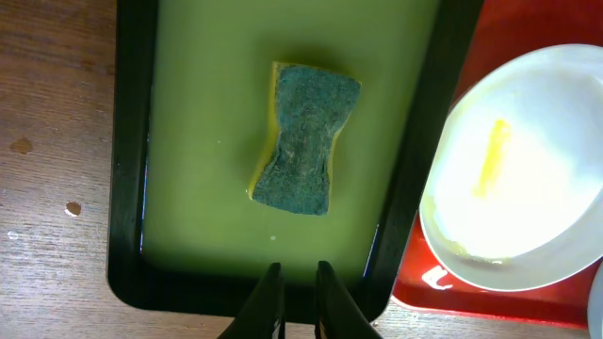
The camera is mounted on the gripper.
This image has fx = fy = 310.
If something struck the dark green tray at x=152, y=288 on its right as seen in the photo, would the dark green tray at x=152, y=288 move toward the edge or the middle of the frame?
the edge
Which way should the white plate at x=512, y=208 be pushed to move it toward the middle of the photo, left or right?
left
